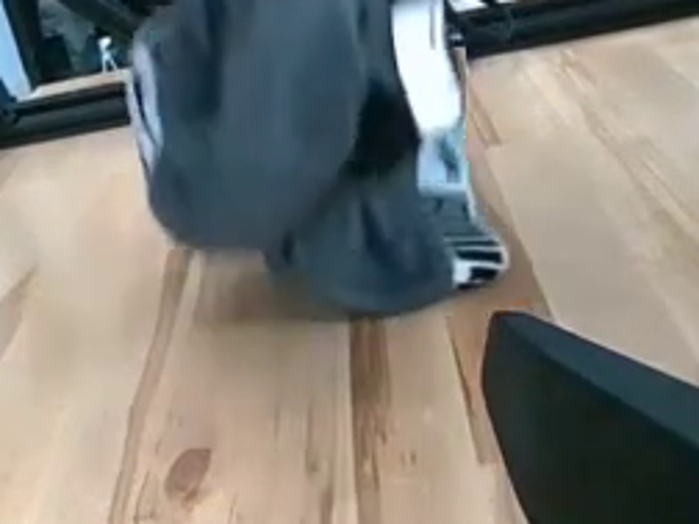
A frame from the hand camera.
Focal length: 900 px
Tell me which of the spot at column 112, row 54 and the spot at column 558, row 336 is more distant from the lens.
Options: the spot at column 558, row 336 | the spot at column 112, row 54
the spot at column 112, row 54
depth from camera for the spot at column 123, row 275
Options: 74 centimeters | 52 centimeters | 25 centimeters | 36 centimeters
52 centimeters
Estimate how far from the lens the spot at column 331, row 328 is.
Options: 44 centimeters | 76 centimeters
44 centimeters
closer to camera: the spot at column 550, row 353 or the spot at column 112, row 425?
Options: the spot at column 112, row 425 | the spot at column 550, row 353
the spot at column 550, row 353
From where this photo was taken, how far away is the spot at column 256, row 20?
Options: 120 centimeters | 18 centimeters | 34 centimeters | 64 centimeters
34 centimeters
